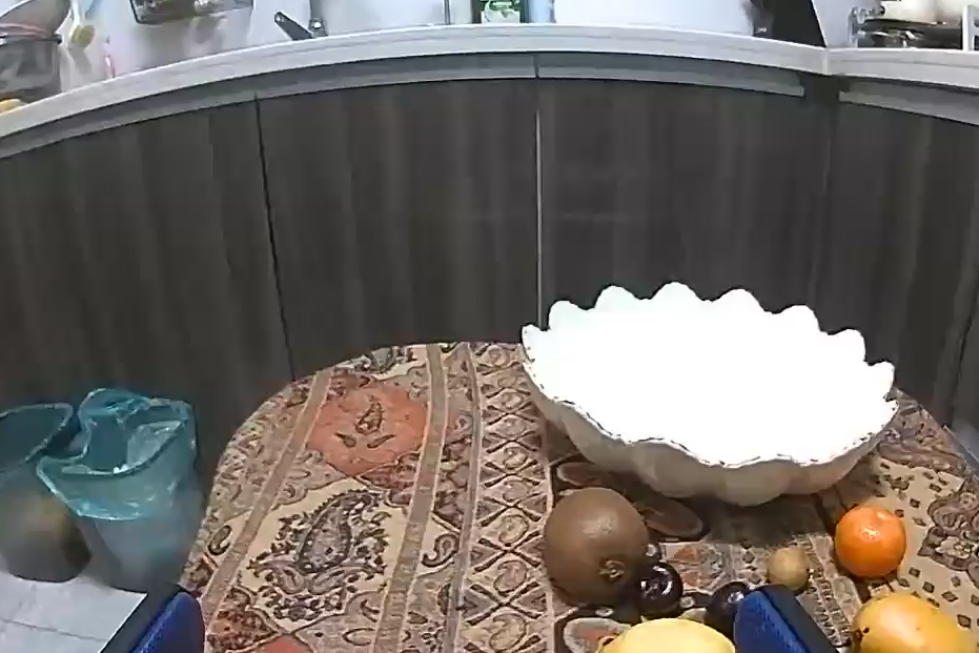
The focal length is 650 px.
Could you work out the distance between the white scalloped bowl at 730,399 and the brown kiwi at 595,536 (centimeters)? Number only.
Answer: 25.1
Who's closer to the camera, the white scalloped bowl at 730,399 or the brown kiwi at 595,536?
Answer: brown kiwi
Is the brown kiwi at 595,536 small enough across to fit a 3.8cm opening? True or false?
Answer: false
